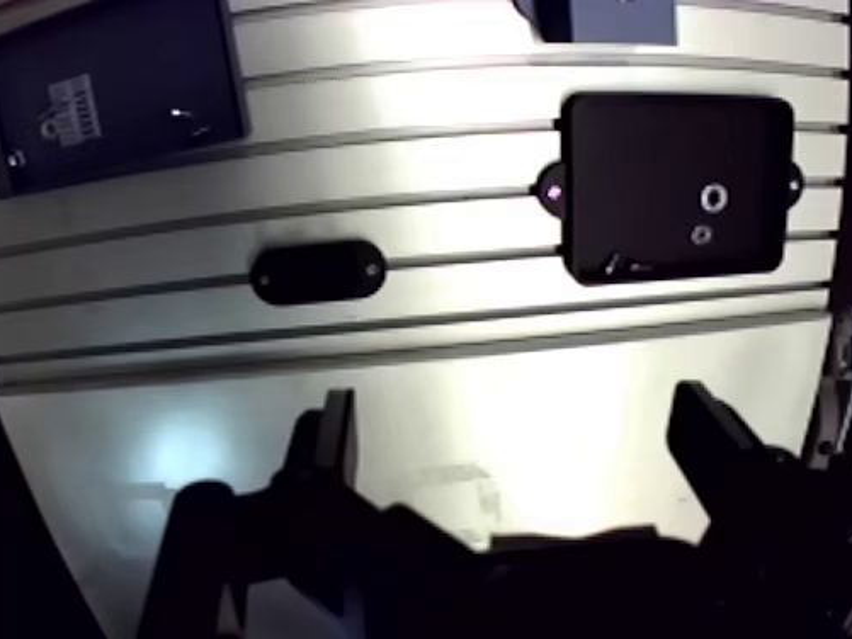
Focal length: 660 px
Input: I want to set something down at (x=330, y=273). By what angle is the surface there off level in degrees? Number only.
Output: 12
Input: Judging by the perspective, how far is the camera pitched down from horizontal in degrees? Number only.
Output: 68
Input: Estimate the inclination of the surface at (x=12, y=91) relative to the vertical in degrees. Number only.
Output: 87
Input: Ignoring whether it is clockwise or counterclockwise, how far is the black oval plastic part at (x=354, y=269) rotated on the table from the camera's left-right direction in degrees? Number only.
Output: 4
